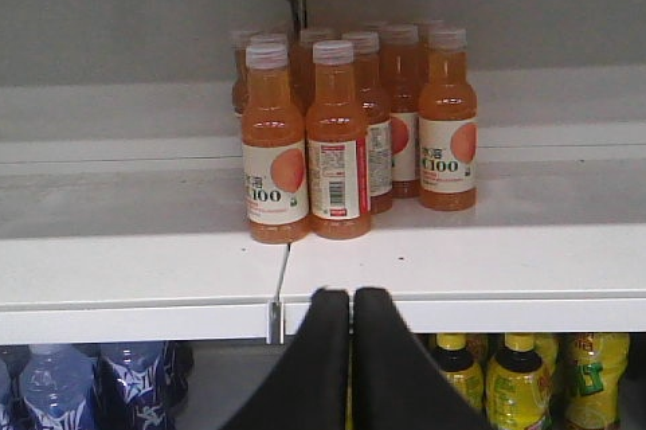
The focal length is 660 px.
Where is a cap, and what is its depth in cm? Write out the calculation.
Location: (261, 57)
Edges: (246, 56), (286, 56)
Apparent span = 286 - 246 = 40 px
True span ≈ 3.8 cm
Depth = focal length · true span / apparent span = 660 · 3.8 / 40 = 62.7 cm
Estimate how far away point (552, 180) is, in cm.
81.0
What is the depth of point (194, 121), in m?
0.878
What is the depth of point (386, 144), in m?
0.711
